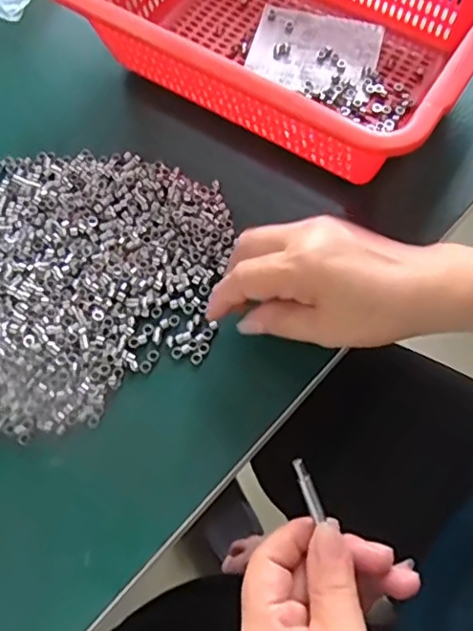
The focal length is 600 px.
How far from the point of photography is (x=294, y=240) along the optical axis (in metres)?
0.338

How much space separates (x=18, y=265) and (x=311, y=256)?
0.220 meters

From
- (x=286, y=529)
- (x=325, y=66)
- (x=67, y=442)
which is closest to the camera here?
(x=286, y=529)

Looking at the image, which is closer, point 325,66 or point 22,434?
point 22,434

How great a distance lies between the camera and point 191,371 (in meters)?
0.404

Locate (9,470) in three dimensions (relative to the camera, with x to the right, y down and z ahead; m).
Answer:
(-0.138, 0.094, 0.384)

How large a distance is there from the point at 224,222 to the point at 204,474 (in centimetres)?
17.5

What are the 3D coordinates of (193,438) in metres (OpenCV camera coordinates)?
(-0.027, 0.078, 0.394)

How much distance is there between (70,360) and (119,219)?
11.1cm

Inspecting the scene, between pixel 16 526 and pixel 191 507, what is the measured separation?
0.337 feet

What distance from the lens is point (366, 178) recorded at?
429 mm

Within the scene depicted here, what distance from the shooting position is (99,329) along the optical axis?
40.9cm

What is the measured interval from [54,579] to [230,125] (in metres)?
0.334

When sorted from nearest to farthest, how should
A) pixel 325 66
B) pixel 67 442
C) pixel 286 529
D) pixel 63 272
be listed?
pixel 286 529 < pixel 67 442 < pixel 63 272 < pixel 325 66

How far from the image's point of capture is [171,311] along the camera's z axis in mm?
417

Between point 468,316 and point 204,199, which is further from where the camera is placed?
point 204,199

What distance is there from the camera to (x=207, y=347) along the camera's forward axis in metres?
0.407

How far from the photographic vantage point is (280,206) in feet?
1.518

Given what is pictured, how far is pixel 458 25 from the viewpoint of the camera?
47.7 cm

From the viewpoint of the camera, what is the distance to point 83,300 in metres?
0.417

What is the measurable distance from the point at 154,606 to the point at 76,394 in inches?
11.57

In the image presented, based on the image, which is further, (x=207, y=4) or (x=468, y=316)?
(x=207, y=4)

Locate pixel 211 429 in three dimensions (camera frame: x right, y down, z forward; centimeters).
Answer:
(-1.6, 7.3, 39.6)
